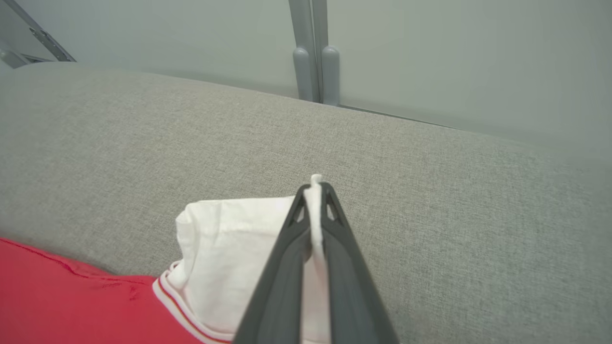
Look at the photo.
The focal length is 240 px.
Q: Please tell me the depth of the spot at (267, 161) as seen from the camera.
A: 226 millimetres.
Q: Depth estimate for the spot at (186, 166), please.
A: 227 millimetres.
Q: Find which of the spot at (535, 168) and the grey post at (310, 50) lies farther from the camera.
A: The grey post at (310, 50).
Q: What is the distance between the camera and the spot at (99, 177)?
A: 230 millimetres.
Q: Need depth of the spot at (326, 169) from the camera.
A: 218 millimetres.
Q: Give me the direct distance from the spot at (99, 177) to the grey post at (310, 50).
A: 455 millimetres.
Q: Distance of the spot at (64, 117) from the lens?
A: 286 millimetres.
